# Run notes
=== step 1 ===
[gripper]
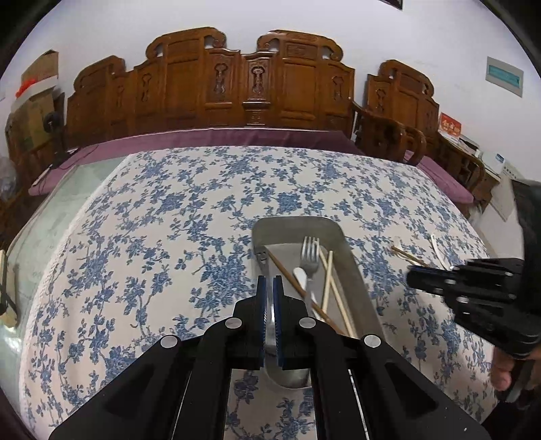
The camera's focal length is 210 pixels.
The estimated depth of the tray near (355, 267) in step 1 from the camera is 9.3 in.
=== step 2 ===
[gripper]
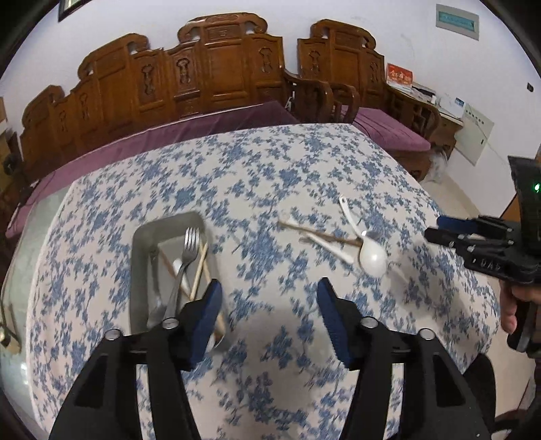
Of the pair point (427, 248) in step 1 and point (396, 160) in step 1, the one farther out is point (396, 160) in step 1.
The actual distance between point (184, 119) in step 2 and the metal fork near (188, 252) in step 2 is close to 40.2 in.
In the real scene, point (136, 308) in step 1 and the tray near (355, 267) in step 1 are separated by 11.1 in, point to point.
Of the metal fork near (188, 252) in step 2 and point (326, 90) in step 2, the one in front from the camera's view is the metal fork near (188, 252) in step 2.
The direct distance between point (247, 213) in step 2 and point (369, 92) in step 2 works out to 57.2 in.
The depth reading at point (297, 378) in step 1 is 7.1 in.
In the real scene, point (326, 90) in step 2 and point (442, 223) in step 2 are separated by 27.3 in, point to point.
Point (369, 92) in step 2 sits 45.0 in from the camera.
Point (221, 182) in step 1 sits 17.0 in from the camera.
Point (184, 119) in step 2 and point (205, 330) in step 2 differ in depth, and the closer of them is point (205, 330) in step 2.
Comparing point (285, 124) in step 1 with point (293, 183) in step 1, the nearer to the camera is point (293, 183) in step 1.
